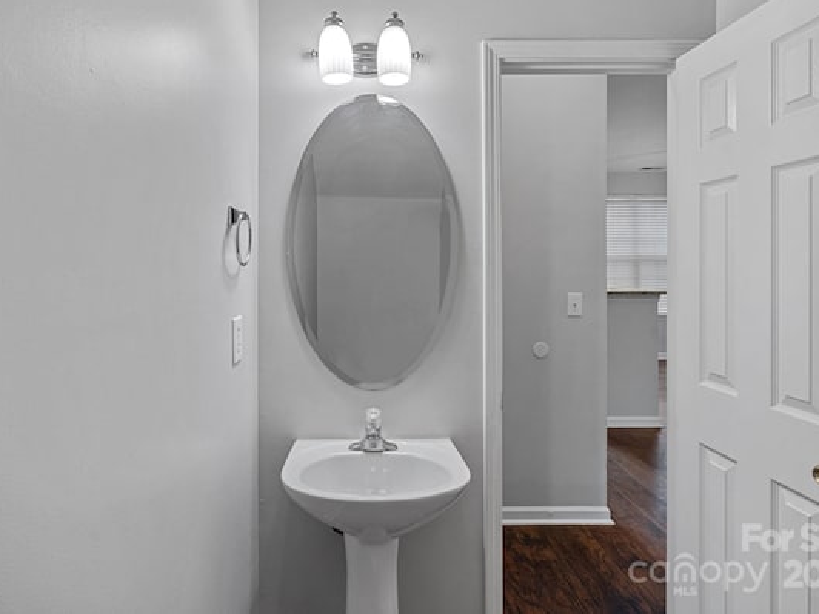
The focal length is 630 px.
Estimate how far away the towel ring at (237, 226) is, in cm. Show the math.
Endpoints: (238, 208), (242, 267)
True size ≈ 15.1 cm
Apparent size = √((242 - 238)² + (267 - 208)²) = 59 px
Depth = focal length × true size / apparent size = 630 × 15.1 / 59 = 161.2 cm
